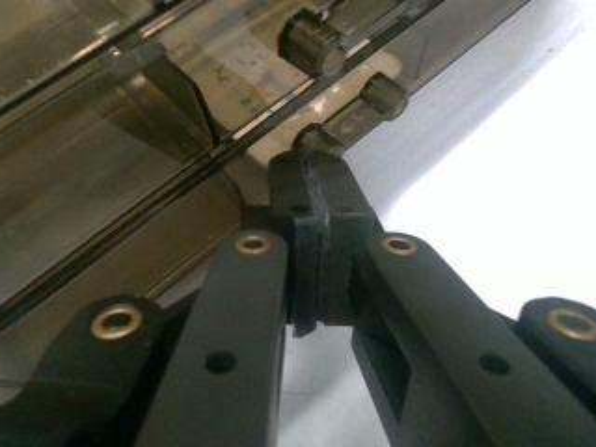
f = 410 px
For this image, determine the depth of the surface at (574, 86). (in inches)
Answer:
Maybe 5.4 in.
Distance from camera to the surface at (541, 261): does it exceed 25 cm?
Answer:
No.
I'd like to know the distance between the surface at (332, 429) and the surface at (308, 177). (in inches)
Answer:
I get 2.4 in.
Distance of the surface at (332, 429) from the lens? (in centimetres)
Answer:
Looks like 9.6 cm.
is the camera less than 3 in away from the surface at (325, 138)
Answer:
No.
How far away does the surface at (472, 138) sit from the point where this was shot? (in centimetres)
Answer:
Its depth is about 13.0 cm.
